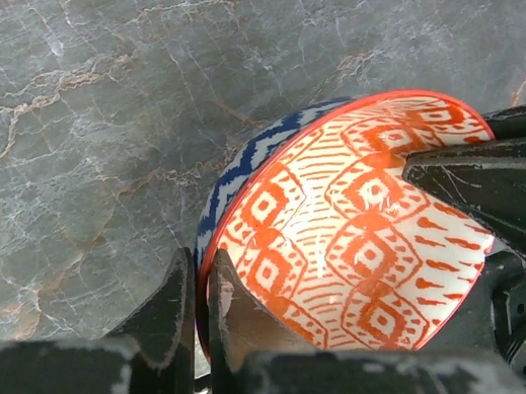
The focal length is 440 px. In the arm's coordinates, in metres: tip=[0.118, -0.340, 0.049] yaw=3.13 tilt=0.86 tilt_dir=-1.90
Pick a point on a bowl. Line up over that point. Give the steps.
Bowl: pixel (359, 255)
Spot straight below the gripper: (172, 242)
Error right in the picture ≈ 0.073 m
Error up in the picture ≈ -0.006 m
Picture right, in the arm's axes = (cos(yaw), sin(yaw)) = (cos(3.13), sin(3.13)) = (-1.000, 0.012)
Picture up, in the arm's axes = (-sin(yaw), cos(yaw)) = (-0.012, -1.000)
Move = error right * picture right + error up * picture up = 0.073 * (-1.000, 0.012) + (-0.006) * (-0.012, -1.000) = (-0.073, 0.007) m
Goal = tip + move = (0.118, -0.340) + (-0.073, 0.007) = (0.045, -0.333) m
Length of the move = sqrt((-0.073)^2 + 0.007^2) = 0.073 m
Lined up to begin with (within 0.02 m)? 0.073 >= 0.02, so no
